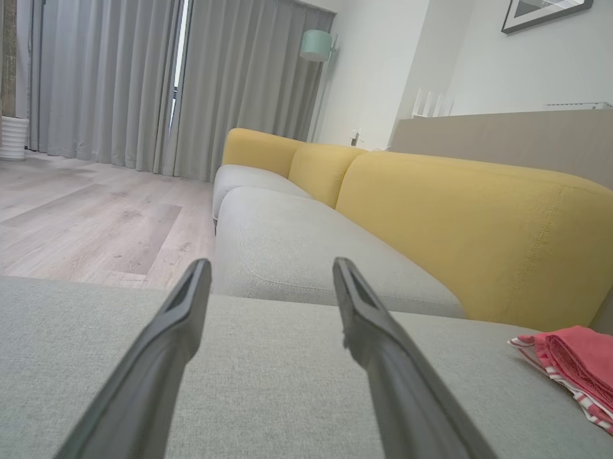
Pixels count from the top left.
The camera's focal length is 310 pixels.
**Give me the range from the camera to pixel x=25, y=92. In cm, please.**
I'd say 277.5 centimeters.

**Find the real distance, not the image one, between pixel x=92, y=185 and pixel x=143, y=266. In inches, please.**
About 57.6 inches.

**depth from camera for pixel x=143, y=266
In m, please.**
It's roughly 1.217 meters from the lens.

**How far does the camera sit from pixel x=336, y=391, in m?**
I'd estimate 0.285 meters.

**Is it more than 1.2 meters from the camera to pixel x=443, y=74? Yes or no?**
yes

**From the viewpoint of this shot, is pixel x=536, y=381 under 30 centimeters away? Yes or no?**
no

